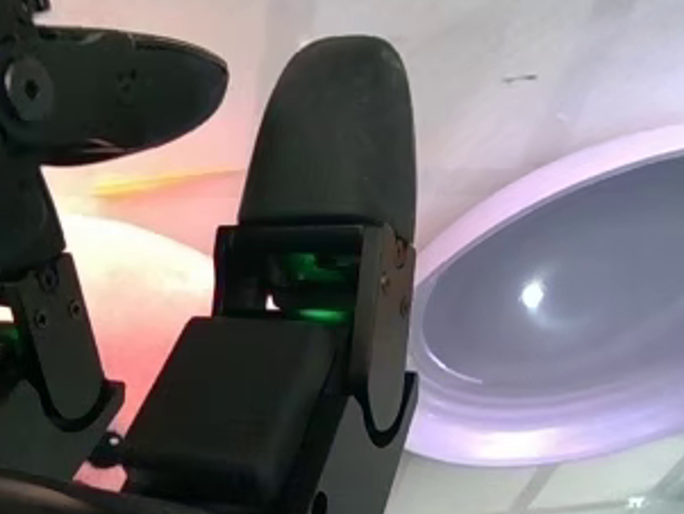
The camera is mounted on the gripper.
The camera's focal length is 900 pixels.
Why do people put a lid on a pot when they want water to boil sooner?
The lid traps heat and steam, so the water heats up faster.
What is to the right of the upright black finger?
A grey oval with a purplish rim
Let me know whether the point at column 494, row 299 is farther from the camera than 25 inches.
no
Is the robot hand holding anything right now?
No, it doesn't appear to be holding anything.
How far is the point at column 526, row 224 away from the point located at column 664, row 285 in inches?
3.2 inches
Depth to the point located at column 664, row 285, please. Use inches.
13.9 inches
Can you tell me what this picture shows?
Black robotic fingers with a green glow at a joint are seen close up, in front of a pale surface with pinkish-orange light on the left and a large grey oval with a pale purple rim on the right.
